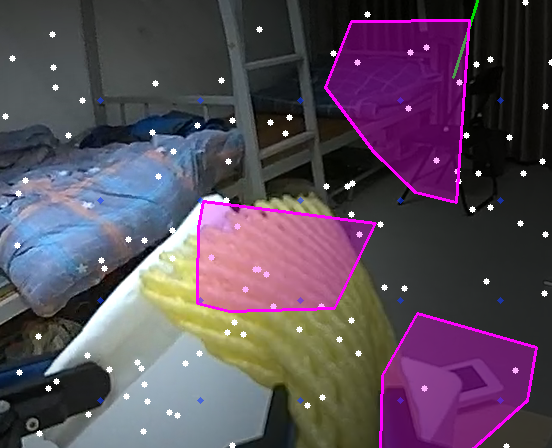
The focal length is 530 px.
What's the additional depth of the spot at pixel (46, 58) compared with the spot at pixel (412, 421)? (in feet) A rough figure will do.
7 ft farther.
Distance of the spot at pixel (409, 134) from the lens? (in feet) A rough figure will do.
The spot at pixel (409, 134) sits about 10 ft away.
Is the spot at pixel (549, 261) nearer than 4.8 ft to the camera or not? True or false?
False
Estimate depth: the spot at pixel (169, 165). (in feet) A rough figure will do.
The depth is 5 ft.
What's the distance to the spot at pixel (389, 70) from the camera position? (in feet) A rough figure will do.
It's 10 ft away.
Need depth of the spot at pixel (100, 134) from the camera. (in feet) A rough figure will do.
It's 7 ft away.
